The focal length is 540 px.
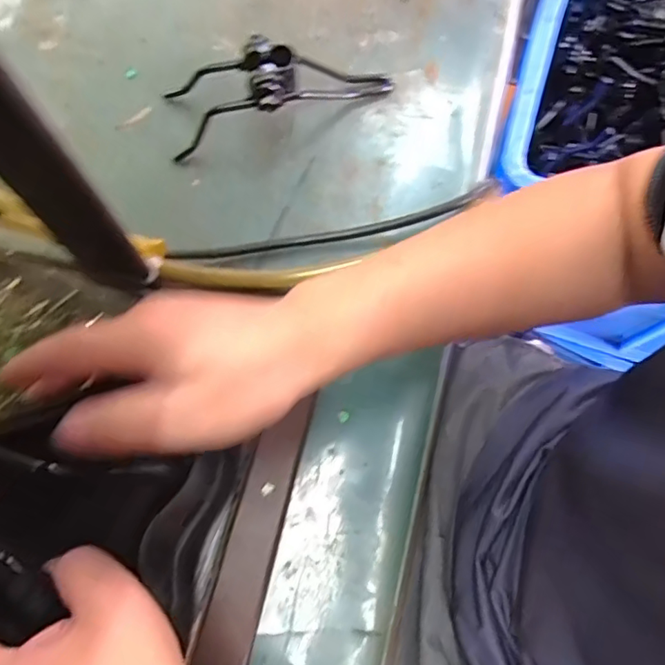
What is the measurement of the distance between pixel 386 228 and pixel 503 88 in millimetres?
192

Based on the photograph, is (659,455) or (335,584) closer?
(659,455)

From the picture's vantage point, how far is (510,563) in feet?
1.342

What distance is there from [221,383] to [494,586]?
28.7cm

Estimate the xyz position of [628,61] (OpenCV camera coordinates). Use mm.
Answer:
(349, -319, 640)

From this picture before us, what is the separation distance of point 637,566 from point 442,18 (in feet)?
1.613

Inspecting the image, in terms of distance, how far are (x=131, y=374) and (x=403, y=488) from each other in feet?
0.710

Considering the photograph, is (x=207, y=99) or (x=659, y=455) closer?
(x=659, y=455)

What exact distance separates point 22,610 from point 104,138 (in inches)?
15.26

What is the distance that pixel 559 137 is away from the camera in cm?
69.8

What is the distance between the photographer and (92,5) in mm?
536

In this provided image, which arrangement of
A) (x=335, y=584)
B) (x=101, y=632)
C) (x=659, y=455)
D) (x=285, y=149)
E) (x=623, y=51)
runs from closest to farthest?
(x=101, y=632) → (x=659, y=455) → (x=335, y=584) → (x=285, y=149) → (x=623, y=51)

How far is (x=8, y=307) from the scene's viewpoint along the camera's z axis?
0.395 meters

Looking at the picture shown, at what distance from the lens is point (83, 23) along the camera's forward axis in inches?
20.90

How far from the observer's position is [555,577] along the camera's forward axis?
1.101 ft

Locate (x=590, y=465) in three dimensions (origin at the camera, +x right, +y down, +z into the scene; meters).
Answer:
(0.153, 0.079, 0.323)

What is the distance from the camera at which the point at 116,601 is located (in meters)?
0.252

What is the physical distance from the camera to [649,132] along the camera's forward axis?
0.661 metres

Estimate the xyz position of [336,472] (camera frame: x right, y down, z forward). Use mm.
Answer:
(3, 100, 387)

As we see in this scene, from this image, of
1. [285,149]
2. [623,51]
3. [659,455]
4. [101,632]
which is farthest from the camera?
[623,51]

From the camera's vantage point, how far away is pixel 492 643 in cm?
39.0

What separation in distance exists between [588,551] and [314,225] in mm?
303

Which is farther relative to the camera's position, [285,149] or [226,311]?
[285,149]
